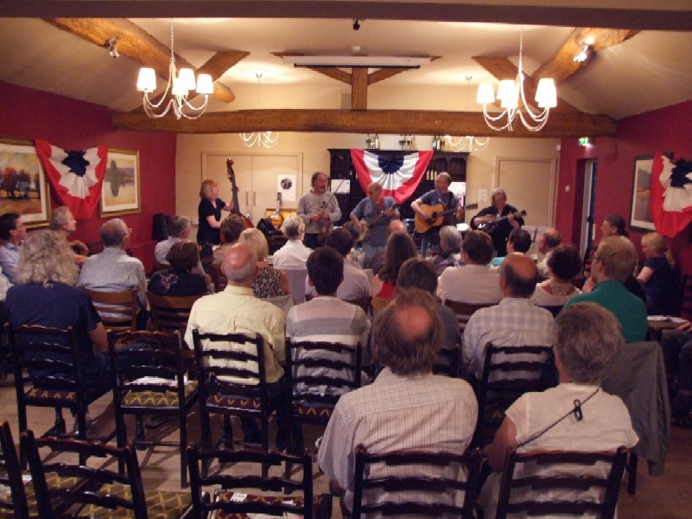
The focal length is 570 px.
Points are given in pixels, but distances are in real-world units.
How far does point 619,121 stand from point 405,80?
3.31 metres

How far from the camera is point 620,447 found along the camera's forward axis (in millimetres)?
1629

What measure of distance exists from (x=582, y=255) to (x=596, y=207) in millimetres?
1404

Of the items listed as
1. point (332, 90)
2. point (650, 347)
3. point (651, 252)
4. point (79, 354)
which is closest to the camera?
point (650, 347)

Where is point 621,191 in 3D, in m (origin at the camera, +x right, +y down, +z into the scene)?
(3.41, -0.85, 7.07)

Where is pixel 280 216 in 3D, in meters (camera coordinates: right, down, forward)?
(-1.10, -0.73, 9.66)

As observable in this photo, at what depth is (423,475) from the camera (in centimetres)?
173

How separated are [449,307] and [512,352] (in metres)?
0.61

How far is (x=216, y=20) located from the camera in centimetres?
539

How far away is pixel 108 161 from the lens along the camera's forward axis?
747cm

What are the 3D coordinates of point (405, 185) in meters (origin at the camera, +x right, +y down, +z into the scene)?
(0.96, -1.19, 9.28)

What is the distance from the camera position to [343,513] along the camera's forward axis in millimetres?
2026

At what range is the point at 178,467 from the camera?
3.08 meters

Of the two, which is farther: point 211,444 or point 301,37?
point 301,37

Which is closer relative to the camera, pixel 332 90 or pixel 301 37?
pixel 301 37

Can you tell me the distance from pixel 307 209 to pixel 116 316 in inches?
135

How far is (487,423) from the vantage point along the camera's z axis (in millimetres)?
2753

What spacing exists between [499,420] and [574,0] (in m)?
2.10

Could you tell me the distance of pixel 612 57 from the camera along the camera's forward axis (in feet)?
18.1

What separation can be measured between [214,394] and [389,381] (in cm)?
145

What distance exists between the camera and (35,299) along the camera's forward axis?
2.92 meters

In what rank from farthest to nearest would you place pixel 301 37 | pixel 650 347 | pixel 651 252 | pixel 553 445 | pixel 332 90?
pixel 332 90, pixel 301 37, pixel 651 252, pixel 650 347, pixel 553 445

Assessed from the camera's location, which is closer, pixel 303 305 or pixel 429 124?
pixel 303 305
